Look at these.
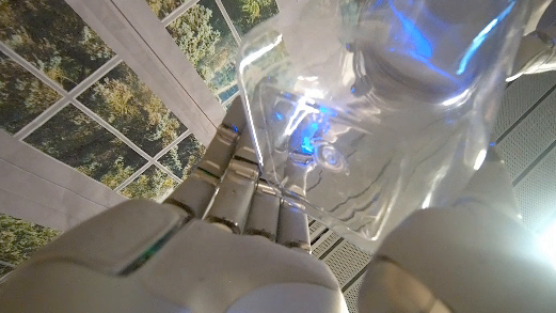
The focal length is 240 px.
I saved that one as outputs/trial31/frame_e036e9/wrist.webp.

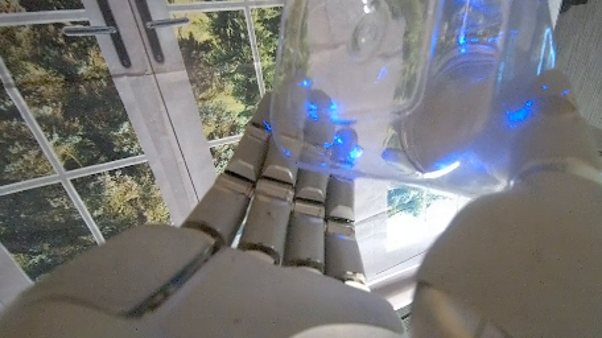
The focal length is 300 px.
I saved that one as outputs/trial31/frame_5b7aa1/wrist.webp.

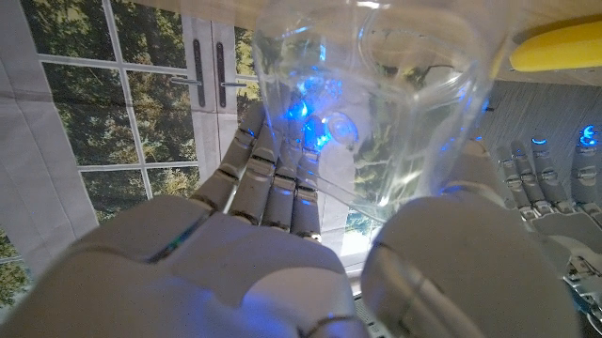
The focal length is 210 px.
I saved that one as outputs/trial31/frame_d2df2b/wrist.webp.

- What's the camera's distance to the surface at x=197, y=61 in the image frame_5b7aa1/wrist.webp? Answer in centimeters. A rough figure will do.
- 53 cm
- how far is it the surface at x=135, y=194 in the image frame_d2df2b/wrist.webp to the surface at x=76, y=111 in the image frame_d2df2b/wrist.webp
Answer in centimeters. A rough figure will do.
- 19 cm
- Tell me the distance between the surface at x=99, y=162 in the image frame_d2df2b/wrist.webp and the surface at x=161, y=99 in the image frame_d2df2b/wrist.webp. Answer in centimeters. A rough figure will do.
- 18 cm
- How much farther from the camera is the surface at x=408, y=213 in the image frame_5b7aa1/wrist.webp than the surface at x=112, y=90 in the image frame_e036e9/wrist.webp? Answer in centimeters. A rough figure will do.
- 31 cm
